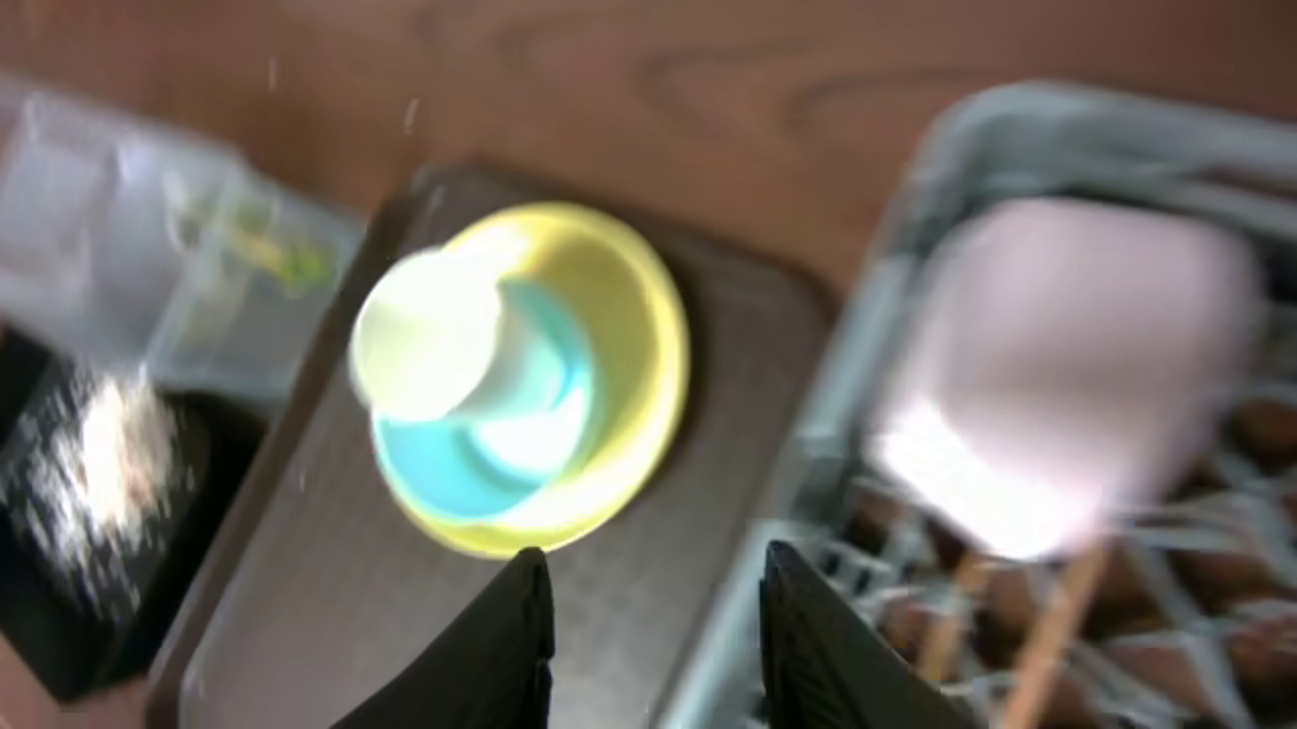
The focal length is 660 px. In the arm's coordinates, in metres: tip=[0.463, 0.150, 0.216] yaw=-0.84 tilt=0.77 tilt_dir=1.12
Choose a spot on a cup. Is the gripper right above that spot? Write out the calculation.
Cup: at (456, 357)
Where the gripper would land: (812, 562)
Gap right in the picture ≈ -0.131 m
Gap up in the picture ≈ 0.084 m
Picture right, in the arm's axes = (cos(yaw), sin(yaw)) = (cos(-0.84), sin(-0.84)) = (0.667, -0.745)
Picture up, in the arm's axes = (-sin(yaw), cos(yaw)) = (0.745, 0.667)
Move = gap right × picture right + gap up × picture up = -0.131 × (0.667, -0.745) + 0.084 × (0.745, 0.667) = (-0.025, 0.154) m
Target = tip + move = (0.463, 0.150) + (-0.025, 0.154) = (0.438, 0.304) m
Length of the move = √((-0.025)² + 0.154²) = 0.156 m
Lined up (within 0.02 m)? 0.156 ≥ 0.02, so no
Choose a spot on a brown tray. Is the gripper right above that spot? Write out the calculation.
Brown tray: at (327, 594)
Where the gripper would land: (812, 562)
Gap right in the picture ≈ -0.278 m
Gap up in the picture ≈ -0.022 m
Picture right, in the arm's axes = (cos(yaw), sin(yaw)) = (cos(-0.84), sin(-0.84)) = (0.667, -0.745)
Picture up, in the arm's axes = (-sin(yaw), cos(yaw)) = (0.745, 0.667)
Move = gap right × picture right + gap up × picture up = -0.278 × (0.667, -0.745) + (-0.022) × (0.745, 0.667) = (-0.202, 0.192) m
Target = tip + move = (0.463, 0.150) + (-0.202, 0.192) = (0.261, 0.342) m
Length of the move = √((-0.202)² + 0.192²) = 0.279 m
Lined up (within 0.02 m)? 0.279 ≥ 0.02, so no
